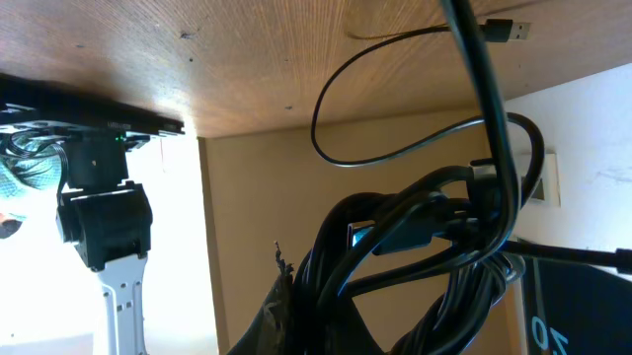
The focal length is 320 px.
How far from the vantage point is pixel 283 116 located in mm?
624

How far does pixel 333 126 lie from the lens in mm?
901

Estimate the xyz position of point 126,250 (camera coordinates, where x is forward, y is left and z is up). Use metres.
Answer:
(0.363, 0.216, -0.083)

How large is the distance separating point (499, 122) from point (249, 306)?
3.120 ft

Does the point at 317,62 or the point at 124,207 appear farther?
the point at 124,207

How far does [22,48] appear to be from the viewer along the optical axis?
0.20m

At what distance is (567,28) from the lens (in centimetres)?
28.5

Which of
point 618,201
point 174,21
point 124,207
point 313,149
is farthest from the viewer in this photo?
point 313,149

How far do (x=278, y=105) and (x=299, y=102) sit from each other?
0.03 m

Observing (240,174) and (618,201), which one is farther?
(240,174)

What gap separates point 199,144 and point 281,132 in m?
0.23

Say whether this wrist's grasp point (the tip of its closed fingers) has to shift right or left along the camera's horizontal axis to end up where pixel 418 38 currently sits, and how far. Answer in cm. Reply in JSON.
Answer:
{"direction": "right", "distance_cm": 8.6}

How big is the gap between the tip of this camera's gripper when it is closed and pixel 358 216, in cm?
2.7

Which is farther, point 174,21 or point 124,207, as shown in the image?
point 124,207

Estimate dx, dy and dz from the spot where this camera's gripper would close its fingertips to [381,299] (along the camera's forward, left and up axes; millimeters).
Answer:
(814, -186, -311)

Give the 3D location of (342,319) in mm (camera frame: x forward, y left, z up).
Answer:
(67, -5, -30)

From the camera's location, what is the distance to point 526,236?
83.3cm

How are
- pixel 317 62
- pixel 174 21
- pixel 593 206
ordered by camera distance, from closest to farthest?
1. pixel 174 21
2. pixel 317 62
3. pixel 593 206

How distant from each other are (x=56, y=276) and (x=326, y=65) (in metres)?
2.41

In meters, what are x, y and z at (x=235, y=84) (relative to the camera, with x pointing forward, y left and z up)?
(0.339, 0.086, 0.099)

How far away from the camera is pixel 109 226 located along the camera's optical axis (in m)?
0.35

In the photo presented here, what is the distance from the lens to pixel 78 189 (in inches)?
13.98

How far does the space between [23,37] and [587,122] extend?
0.80 metres

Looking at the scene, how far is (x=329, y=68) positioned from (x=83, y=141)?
27.7cm

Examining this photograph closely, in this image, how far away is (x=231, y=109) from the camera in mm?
487

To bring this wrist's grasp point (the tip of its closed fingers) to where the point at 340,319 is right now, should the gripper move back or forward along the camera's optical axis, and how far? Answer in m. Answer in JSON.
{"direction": "back", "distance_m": 0.028}

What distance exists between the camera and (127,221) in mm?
359
